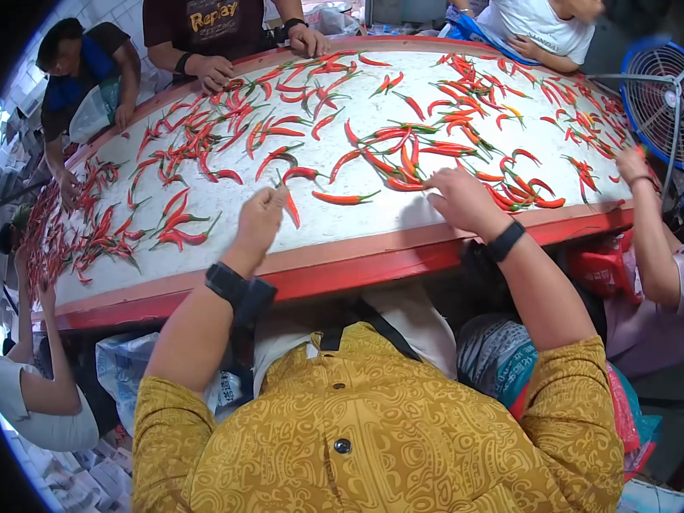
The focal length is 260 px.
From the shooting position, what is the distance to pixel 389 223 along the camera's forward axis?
41.6 cm

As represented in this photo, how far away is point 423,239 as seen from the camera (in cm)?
40.1

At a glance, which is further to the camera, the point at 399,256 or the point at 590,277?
the point at 590,277

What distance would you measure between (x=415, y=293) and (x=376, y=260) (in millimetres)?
150

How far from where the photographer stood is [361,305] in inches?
18.92

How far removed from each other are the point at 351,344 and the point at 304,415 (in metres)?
0.193

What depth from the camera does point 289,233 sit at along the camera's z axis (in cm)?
41.9

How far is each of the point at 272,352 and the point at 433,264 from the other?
32.9cm

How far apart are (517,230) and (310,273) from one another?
290 millimetres

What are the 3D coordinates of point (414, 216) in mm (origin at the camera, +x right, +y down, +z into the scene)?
(119, -65, 417)

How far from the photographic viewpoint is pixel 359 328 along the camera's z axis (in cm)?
41.5

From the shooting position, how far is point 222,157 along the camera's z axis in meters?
0.478

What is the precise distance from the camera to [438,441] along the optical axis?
0.152 meters

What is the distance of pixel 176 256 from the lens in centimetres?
42.4

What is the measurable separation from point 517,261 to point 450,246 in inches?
5.46

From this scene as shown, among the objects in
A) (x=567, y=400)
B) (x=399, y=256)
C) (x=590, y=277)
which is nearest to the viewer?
(x=567, y=400)

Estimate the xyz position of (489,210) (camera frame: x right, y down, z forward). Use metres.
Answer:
(0.191, -0.062, 0.300)

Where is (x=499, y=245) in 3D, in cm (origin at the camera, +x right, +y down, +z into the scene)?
(19.1, -1.4, 28.1)

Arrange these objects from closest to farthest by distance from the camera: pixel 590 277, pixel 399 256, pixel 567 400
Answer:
pixel 567 400 → pixel 399 256 → pixel 590 277

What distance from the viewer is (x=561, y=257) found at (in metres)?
0.508

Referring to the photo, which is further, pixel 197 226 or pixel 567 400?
pixel 197 226

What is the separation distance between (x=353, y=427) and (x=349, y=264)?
0.811 feet

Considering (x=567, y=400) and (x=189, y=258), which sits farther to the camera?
(x=189, y=258)
